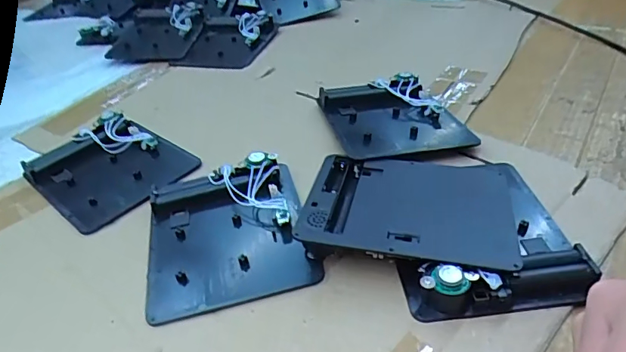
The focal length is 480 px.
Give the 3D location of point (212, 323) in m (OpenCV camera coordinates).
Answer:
(-0.059, 0.087, 0.284)

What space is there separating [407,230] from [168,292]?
0.156 meters

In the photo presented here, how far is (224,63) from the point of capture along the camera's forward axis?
0.631 meters

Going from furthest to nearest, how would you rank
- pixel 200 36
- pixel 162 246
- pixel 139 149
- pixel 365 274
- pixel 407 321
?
pixel 200 36
pixel 139 149
pixel 162 246
pixel 365 274
pixel 407 321

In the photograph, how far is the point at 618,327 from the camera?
0.604 ft

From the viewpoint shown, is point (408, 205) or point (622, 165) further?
point (622, 165)

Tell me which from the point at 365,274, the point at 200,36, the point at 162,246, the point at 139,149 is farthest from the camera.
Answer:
the point at 200,36

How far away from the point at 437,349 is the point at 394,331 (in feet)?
0.079

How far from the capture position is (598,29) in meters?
0.600

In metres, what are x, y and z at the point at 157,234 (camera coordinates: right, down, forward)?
(-0.113, 0.043, 0.354)

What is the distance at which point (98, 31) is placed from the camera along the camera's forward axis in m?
0.733

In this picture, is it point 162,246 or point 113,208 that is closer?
point 162,246

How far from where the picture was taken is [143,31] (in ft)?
2.396

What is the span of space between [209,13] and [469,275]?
1.991 ft

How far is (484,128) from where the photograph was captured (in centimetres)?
43.0

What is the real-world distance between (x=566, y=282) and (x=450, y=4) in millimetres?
564

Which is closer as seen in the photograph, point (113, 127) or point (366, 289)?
point (366, 289)

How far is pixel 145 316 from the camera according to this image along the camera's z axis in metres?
0.293

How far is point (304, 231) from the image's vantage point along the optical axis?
0.991 ft

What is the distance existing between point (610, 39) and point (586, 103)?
17.7 cm

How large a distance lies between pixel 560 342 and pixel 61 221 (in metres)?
0.355

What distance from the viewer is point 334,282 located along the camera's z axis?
0.302 metres

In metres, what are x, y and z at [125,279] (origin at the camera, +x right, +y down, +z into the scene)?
(-0.125, 0.069, 0.323)
